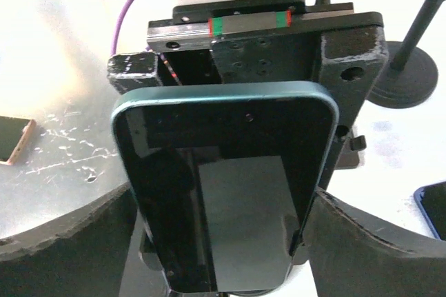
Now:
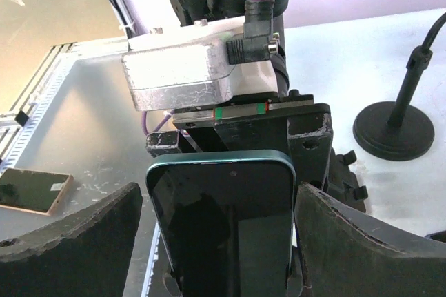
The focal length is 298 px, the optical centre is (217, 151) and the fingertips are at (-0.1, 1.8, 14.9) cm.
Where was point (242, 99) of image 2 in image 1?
[251, 6]
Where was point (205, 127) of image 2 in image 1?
[192, 50]
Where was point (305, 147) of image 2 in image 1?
[341, 79]
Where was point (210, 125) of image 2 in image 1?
[202, 46]
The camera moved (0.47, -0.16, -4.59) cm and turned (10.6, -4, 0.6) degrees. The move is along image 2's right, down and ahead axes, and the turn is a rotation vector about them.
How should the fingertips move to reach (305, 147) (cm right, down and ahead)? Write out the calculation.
In image 1: (341, 79)
Lens distortion: small
Without the rotation = (341, 79) rotated by (-10.6, 4, -0.6) degrees = (362, 133)
Shift in x = 362 - 305 = 57 px
Pixels from centre = 362 - 217 = 145 px
Depth = (focal length × move right - pixels from centre × move ahead) / shift = (298 × 0.47 - 145 × (-4.59)) / 57 = (140.06 - (-665.55)) / 57 = 805.61 / 57 = 14.1 cm
Right of the camera = (x - centre x) × depth / focal length = (305 - 217) × 14.1 / 298 = 4.2 cm
Down from the camera = (y - centre y) × depth / focal length = (147 - 151) × 14.1 / 298 = -0.2 cm
From the fingertips = (right, down, depth) - fingertips = (4.2, -0.2, 14.1) - (-0.1, 1.8, 14.9) = (4.3, -2.0, -0.8) cm
If I closed now, would that point be between the fingertips? no
